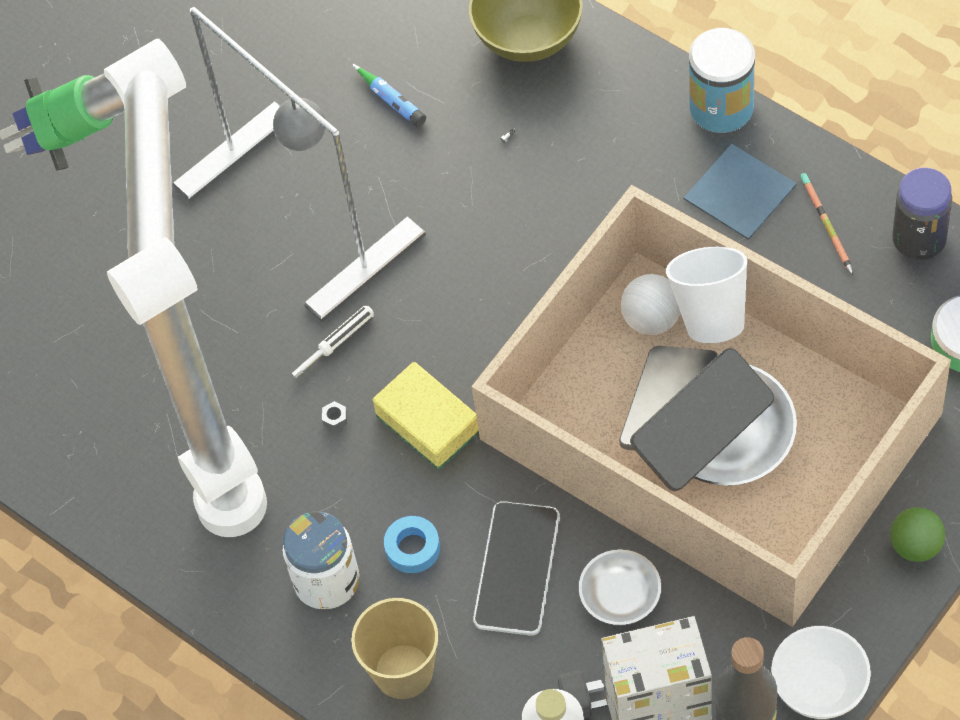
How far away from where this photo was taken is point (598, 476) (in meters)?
2.786

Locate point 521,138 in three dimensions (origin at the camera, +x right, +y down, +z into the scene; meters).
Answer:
(0.048, -0.257, 3.104)

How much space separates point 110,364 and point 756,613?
0.777m

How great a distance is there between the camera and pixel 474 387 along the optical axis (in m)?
2.809

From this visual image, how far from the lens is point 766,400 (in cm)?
281.8

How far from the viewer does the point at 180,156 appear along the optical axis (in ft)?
10.261

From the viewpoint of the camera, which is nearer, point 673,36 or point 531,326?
point 531,326

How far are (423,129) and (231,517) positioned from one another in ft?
1.805

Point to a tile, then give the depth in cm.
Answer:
[740, 191], 304.1 cm

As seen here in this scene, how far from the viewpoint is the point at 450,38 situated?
3.182m

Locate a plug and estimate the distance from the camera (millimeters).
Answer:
(581, 690), 2721 millimeters

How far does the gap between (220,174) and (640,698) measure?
34.34 inches

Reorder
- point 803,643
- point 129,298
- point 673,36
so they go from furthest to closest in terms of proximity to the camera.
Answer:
point 673,36 > point 803,643 > point 129,298

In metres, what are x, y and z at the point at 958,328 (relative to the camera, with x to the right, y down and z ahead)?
(0.518, -0.034, 2.897)

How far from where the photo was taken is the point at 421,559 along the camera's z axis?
282.8 cm

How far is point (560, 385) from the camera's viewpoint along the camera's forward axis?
293.6cm

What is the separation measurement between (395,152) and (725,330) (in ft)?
1.613

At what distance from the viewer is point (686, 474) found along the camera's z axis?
2.780m

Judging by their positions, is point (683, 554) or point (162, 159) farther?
point (683, 554)
